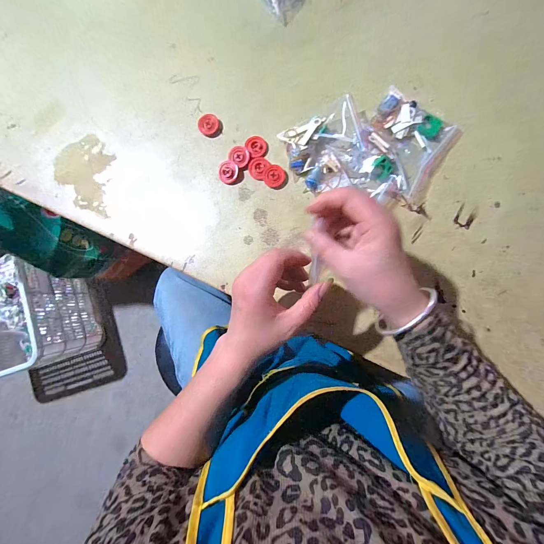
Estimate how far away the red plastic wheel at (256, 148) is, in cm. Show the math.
Opposite edges: (244, 146), (268, 146)
True size ≈ 3.6 cm
Apparent size = 268 - 244 = 24 px
Focal length ≈ 280 px
Depth = focal length · true size / apparent size = 280 · 3.6 / 24 = 42.0 cm
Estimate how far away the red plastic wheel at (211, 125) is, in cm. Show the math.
Opposite edges: (197, 126), (222, 126)
True size ≈ 4.0 cm
Apparent size = 222 - 197 = 25 px
Depth = focal length · true size / apparent size = 280 · 4.0 / 25 = 44.8 cm
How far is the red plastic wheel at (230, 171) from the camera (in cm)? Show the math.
Opposite edges: (229, 160), (229, 185)
True size ≈ 3.9 cm
Apparent size = 185 - 160 = 25 px
Depth = focal length · true size / apparent size = 280 · 3.9 / 25 = 43.7 cm
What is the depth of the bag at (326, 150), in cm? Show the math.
Opposite edges: (314, 116), (342, 186)
True size ≈ 10.7 cm
Apparent size = √((342 - 314)² + (186 - 116)²) = 75 px
Depth = focal length · true size / apparent size = 280 · 10.7 / 75 = 39.9 cm
